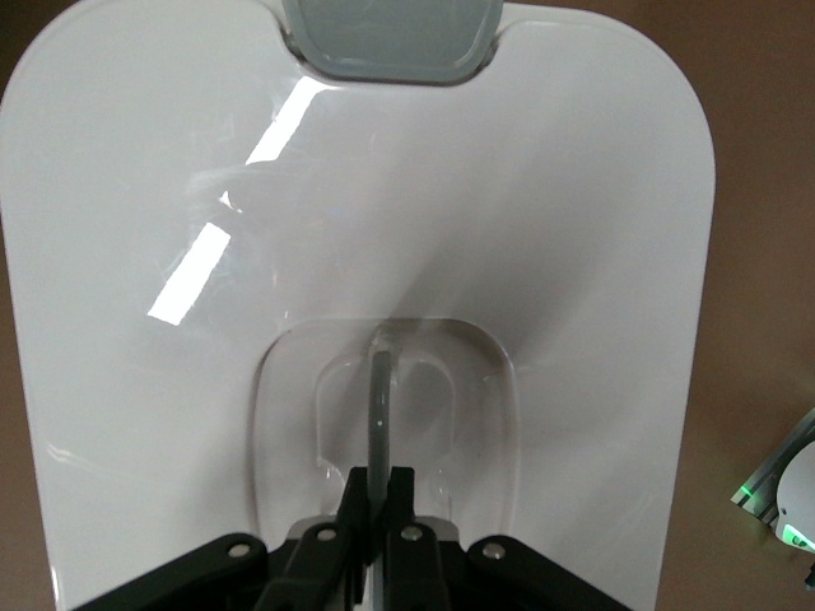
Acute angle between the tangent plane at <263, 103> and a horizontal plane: 2 degrees
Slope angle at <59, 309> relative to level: 24 degrees
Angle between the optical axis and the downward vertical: 16 degrees
